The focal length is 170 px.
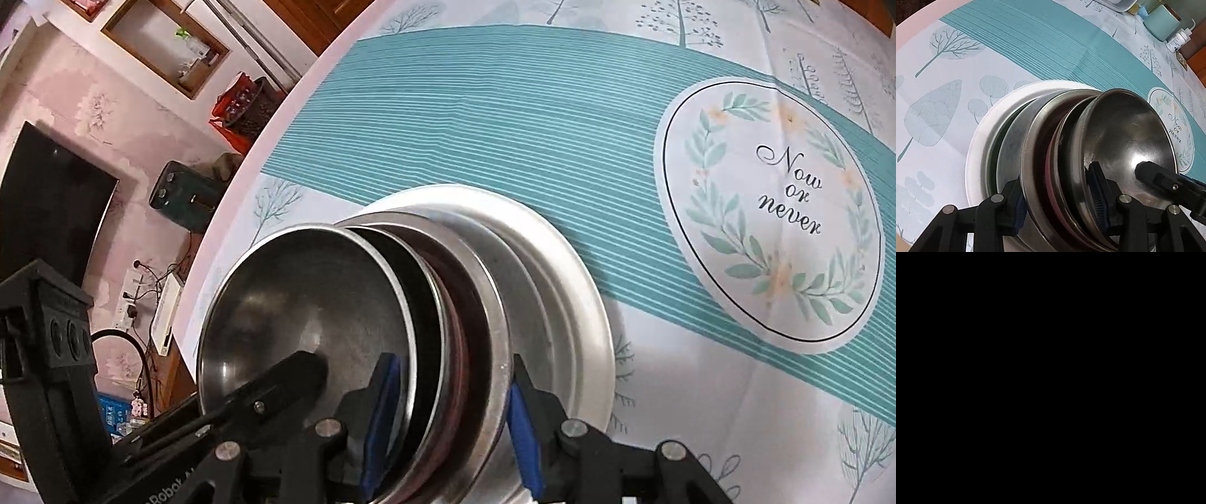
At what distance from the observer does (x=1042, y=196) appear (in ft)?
0.309

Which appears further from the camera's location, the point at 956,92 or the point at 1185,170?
the point at 1185,170

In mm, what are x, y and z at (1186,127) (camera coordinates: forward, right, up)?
(323, 343, -4)

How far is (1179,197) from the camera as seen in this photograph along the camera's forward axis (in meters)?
0.092

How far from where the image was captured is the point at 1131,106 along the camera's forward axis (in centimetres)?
12.4

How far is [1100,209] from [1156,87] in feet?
1.148

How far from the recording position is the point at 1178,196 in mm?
94

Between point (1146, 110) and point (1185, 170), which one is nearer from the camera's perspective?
point (1146, 110)

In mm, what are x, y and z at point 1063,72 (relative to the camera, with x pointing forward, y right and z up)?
(232, 18, 77)

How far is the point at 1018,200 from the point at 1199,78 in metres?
0.937

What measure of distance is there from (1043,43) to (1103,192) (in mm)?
234

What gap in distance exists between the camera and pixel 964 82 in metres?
0.176

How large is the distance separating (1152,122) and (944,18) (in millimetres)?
334

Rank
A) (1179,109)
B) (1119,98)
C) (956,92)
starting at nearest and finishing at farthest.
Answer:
(1119,98), (956,92), (1179,109)

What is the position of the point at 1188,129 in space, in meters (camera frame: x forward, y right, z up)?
(0.322, 0.350, -0.011)

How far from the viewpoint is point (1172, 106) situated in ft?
1.055

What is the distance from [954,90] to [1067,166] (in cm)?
15.7

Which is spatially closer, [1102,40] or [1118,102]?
[1118,102]

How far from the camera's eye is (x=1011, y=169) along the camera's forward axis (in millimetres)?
127

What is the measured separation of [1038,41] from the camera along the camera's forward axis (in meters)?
0.240

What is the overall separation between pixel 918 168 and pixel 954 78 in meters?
0.111

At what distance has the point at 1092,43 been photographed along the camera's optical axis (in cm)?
28.9

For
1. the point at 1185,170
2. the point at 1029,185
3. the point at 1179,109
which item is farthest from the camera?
the point at 1179,109
